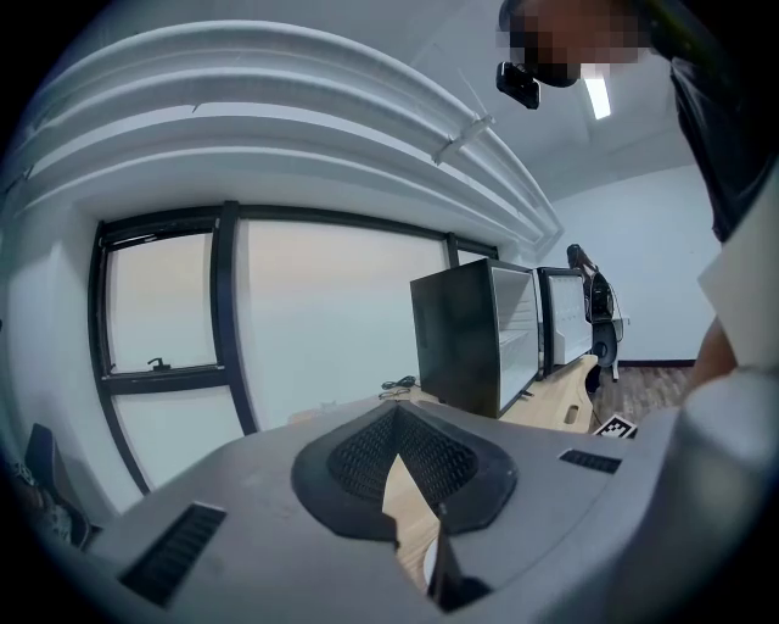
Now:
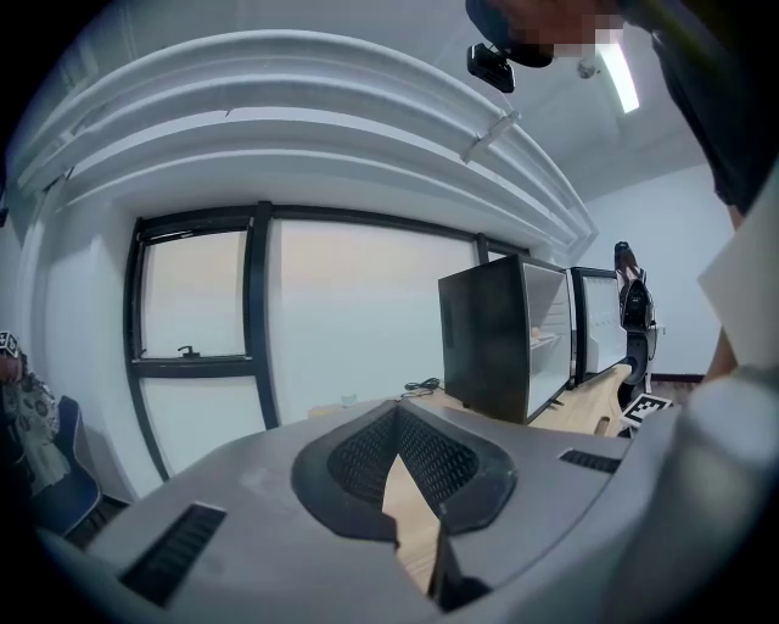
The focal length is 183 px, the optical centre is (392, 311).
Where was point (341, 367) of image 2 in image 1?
[316, 371]
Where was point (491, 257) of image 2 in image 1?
[460, 257]
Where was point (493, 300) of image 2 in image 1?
[463, 301]
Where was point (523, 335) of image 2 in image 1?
[493, 333]
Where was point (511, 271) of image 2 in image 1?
[481, 274]
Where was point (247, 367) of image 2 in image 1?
[220, 377]
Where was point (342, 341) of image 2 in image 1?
[316, 345]
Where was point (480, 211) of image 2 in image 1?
[450, 211]
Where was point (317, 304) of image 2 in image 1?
[288, 307]
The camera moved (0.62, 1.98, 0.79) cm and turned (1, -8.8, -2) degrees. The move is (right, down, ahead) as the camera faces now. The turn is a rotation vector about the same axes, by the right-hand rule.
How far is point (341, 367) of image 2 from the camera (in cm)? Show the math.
In image 1: (316, 371)
Lens distortion: small
Corrected for the turn = (316, 371) rotated by (-1, 8.8, 2) degrees = (345, 369)
Parallax in x = 345 − 341 = 4 px, too small to triangulate
Depth ≈ 100.7 cm
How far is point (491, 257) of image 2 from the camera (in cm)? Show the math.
In image 1: (460, 257)
Lens distortion: too large to triangulate
Depth ≈ 157.8 cm
